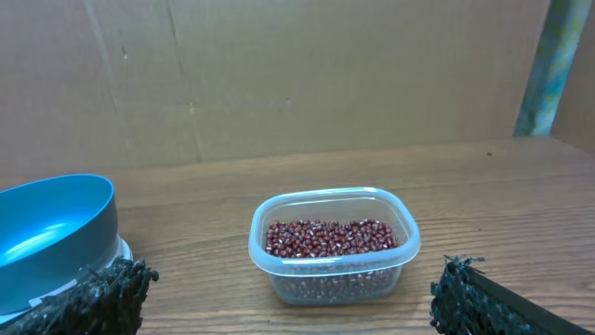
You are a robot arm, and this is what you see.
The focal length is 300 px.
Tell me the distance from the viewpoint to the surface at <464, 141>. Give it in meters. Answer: 0.624 m
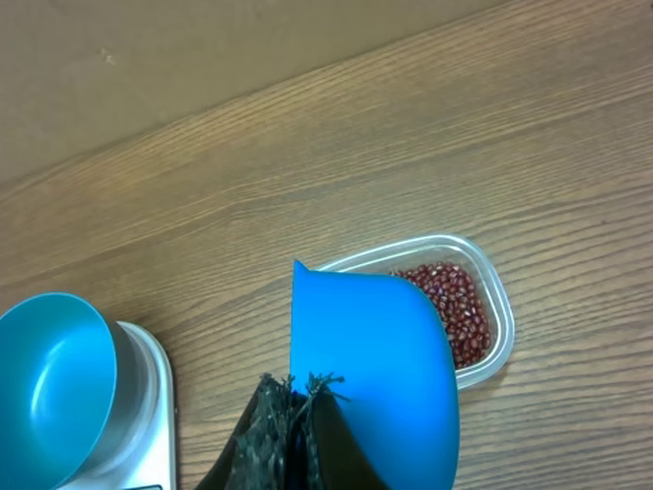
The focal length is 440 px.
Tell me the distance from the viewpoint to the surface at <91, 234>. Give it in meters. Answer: 0.534 m
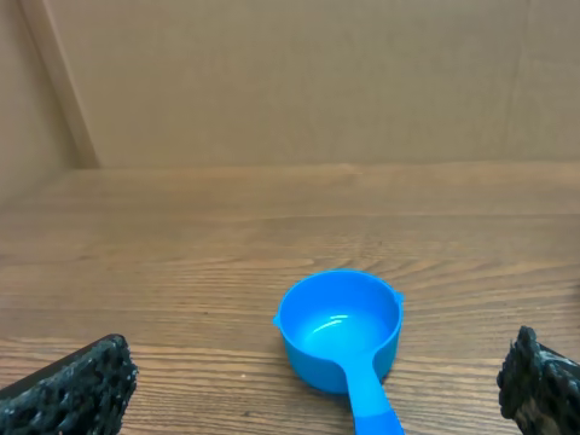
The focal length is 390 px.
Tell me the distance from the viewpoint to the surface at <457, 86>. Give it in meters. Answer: 0.531 m
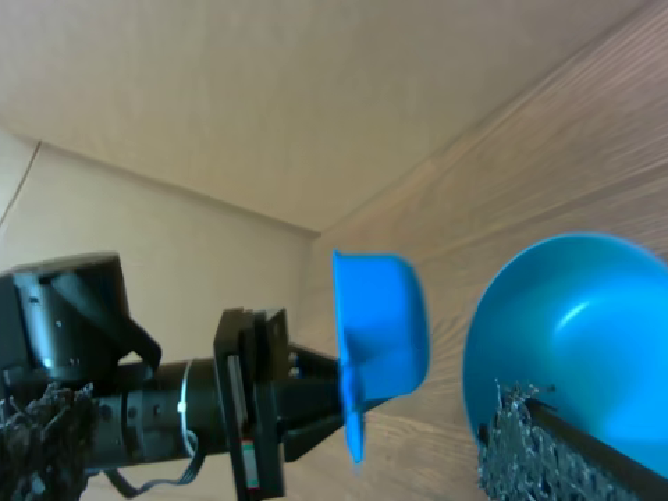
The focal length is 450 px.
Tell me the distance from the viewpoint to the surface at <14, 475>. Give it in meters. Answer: 0.065 m
